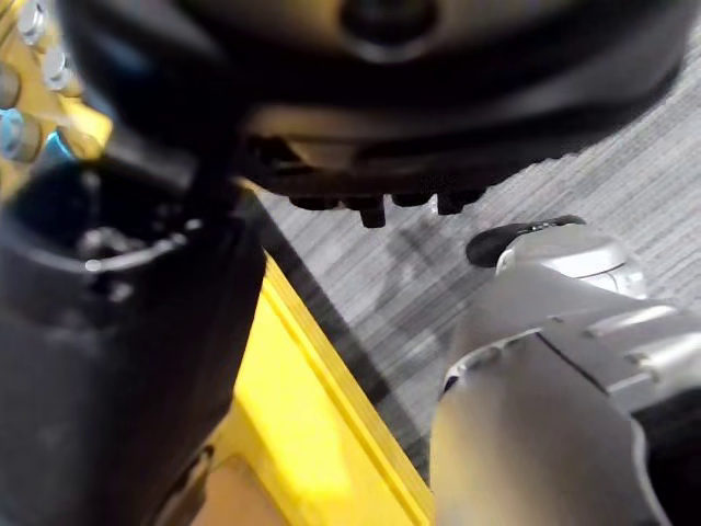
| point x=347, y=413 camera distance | 49.0 cm |
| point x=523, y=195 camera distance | 58.2 cm |
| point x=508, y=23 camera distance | 4.2 cm |
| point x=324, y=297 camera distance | 70.3 cm |
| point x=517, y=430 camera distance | 9.2 cm |
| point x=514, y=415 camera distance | 9.5 cm |
